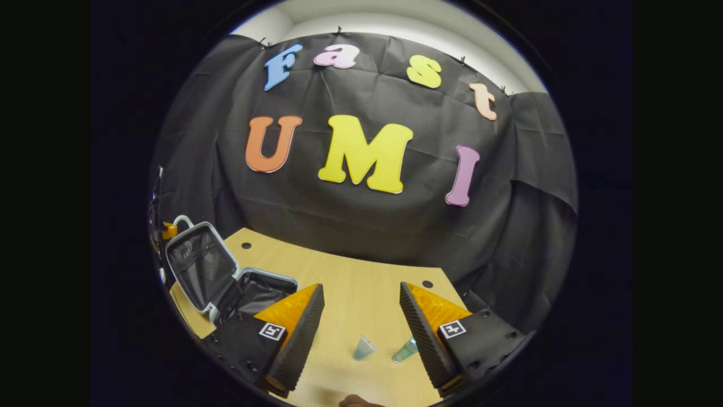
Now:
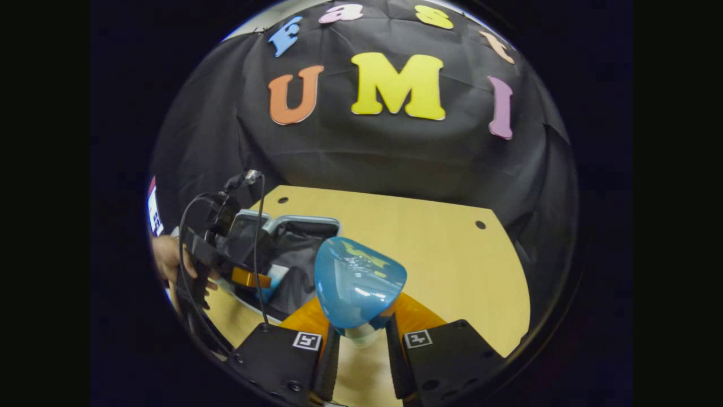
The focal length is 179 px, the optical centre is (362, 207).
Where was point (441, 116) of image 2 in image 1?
[399, 190]
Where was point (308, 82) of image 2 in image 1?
[285, 133]
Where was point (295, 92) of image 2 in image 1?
[271, 140]
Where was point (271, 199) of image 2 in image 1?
[235, 242]
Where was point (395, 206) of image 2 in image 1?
[348, 267]
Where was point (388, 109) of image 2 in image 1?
[351, 179]
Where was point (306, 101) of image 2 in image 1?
[279, 153]
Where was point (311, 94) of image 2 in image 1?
[285, 147]
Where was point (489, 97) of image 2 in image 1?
[452, 168]
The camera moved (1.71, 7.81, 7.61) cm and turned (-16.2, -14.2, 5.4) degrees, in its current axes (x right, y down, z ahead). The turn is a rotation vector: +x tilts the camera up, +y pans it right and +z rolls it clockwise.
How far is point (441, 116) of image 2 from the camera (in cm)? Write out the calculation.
Match in image 1: (399, 190)
Lens distortion: too large to triangulate
Depth ≈ 53.9 cm
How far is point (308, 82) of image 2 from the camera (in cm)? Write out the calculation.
Match in image 1: (285, 133)
Lens distortion: too large to triangulate
Depth ≈ 60.0 cm
